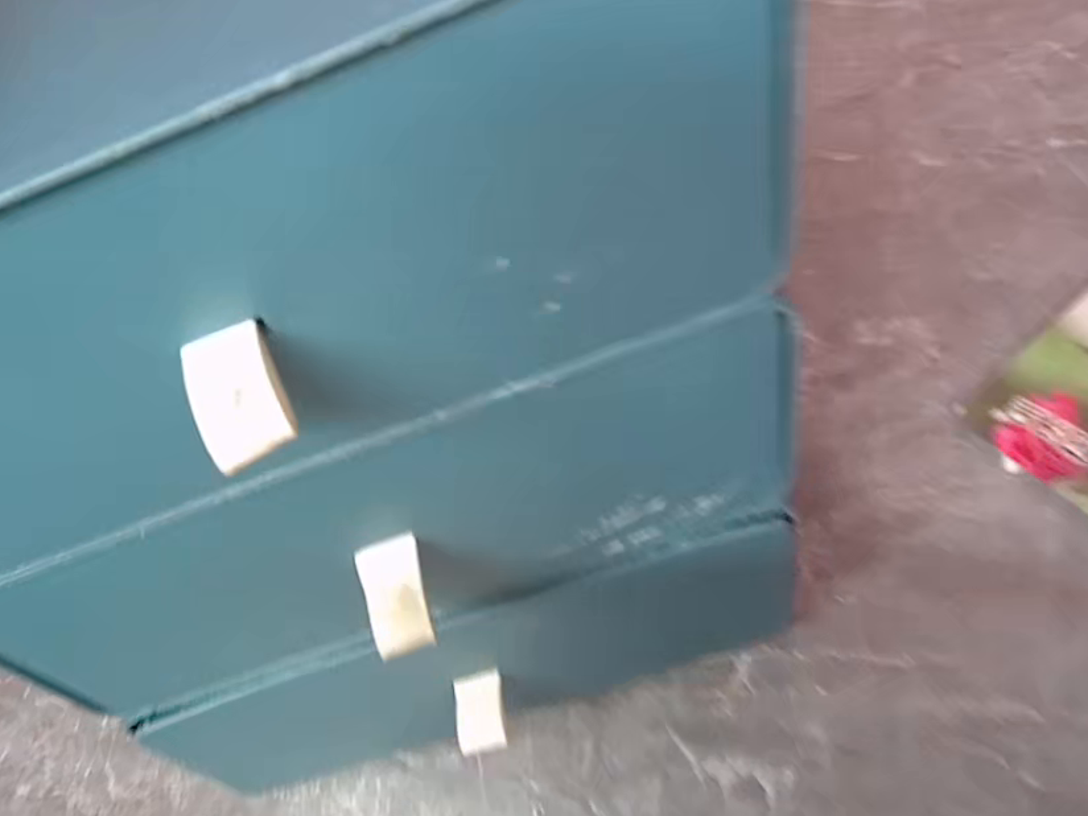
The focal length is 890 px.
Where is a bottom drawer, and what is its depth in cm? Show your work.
Pixel: (617, 626)
Opposite edges: (180, 761), (792, 574)
Size in the image = sqrt((792 - 180)^2 + (761 - 574)^2) = 640 px
Physical size: about 18.4 cm
Depth = focal length * physical size / size in the image = 890 * 18.4 / 640 = 25.6 cm
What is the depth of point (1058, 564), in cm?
26.2
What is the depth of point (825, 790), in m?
0.250
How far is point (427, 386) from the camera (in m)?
0.162
